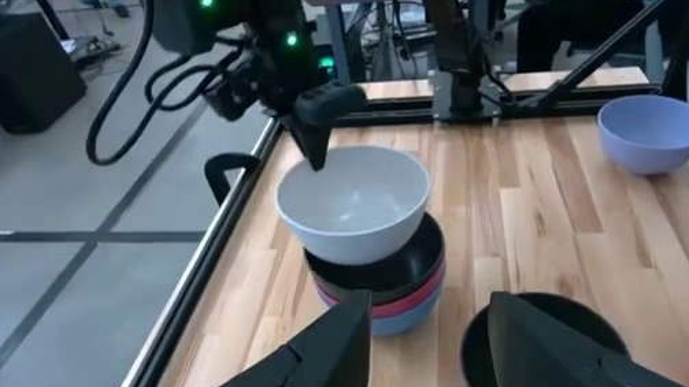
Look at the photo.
Q1. If this photo were cut into a left photo and a right photo, which one, left or right, would the black round bowl at (563,308) mostly be missing from?
A1. Left

Q2. Would the right arm have the shorter reach to the black round bowl at (563,308), if arms stood at the photo's left and right edges?
A2. Yes

